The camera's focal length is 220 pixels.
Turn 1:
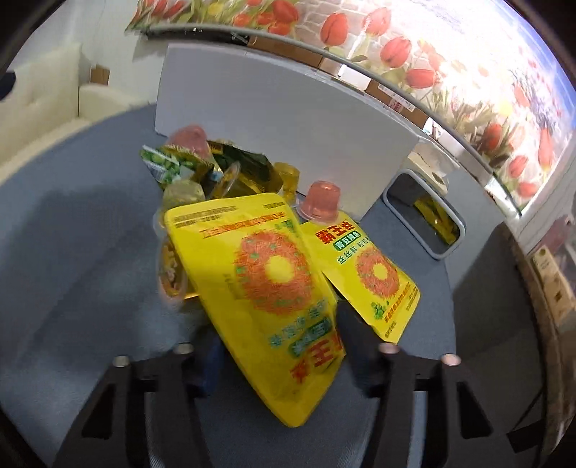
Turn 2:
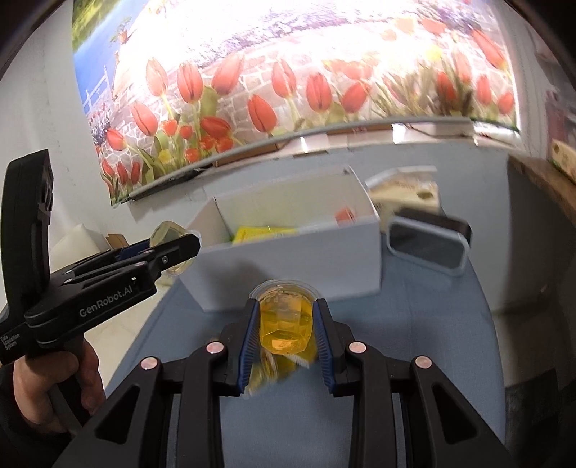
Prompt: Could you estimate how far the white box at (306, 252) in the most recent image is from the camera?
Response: 254 millimetres.

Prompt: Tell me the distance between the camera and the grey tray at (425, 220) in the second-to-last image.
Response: 340 millimetres.

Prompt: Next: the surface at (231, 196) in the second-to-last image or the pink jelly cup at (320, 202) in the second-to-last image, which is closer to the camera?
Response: The surface at (231, 196) in the second-to-last image.

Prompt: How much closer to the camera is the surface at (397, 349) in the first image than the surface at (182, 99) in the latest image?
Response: 378 millimetres.

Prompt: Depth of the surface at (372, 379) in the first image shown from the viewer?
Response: 64 millimetres.

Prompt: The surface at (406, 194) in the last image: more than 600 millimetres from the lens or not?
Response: No.

